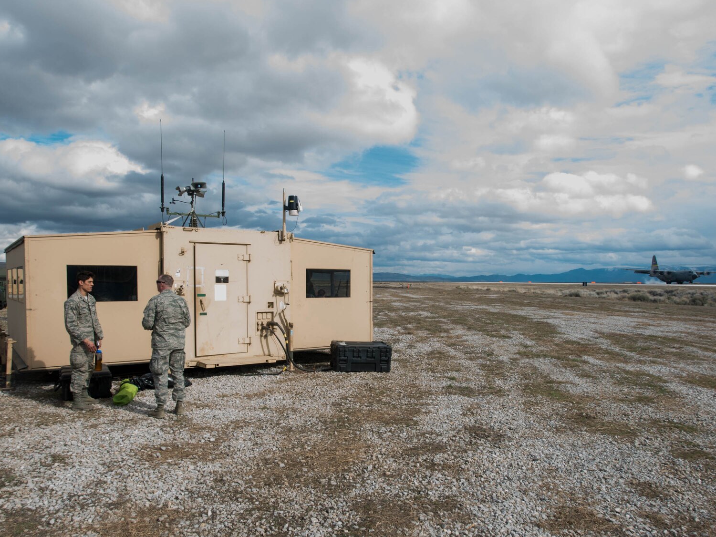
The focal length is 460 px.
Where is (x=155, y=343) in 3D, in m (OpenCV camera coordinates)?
(-3.28, 1.23, 7.76)

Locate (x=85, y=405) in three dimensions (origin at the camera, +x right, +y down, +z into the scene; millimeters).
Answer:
(-4657, 2358, 8229)

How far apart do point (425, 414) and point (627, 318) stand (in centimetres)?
2063

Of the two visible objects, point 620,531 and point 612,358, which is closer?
point 620,531

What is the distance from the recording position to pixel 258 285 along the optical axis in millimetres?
11078

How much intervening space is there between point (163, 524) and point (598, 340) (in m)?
15.5

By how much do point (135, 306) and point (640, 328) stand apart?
19.6 meters

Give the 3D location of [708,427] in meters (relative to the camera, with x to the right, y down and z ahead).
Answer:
(5.78, 2.63, 7.28)

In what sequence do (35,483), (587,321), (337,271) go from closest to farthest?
1. (35,483)
2. (337,271)
3. (587,321)

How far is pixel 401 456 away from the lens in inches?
245

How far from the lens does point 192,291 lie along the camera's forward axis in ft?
34.0

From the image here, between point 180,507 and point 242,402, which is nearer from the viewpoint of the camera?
point 180,507

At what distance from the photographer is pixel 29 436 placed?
692 centimetres

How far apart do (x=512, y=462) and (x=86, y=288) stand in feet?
24.1

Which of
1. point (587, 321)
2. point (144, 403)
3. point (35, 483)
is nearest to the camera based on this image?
point (35, 483)

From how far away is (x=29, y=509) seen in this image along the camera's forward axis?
4941 mm

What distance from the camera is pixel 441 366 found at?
12.1 m

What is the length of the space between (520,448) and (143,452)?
17.0 ft

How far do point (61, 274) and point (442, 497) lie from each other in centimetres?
838

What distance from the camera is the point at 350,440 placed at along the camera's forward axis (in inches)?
268

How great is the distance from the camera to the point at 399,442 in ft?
22.0

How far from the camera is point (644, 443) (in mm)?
6612

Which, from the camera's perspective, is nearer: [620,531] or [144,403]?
[620,531]
